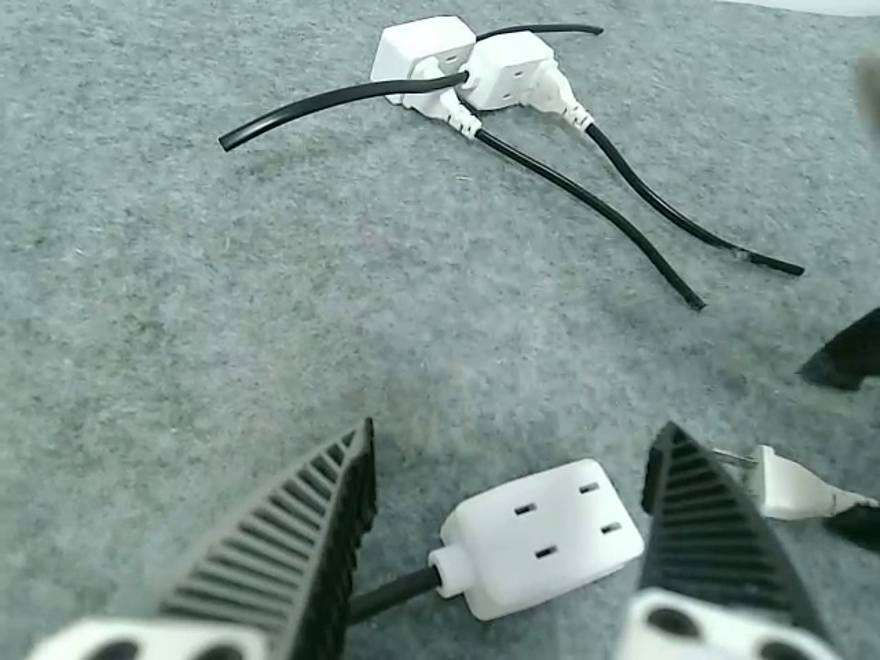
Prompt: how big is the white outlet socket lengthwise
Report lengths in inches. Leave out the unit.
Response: 2.2

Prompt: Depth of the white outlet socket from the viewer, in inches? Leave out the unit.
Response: 6.5

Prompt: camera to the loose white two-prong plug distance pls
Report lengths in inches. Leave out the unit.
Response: 8.3

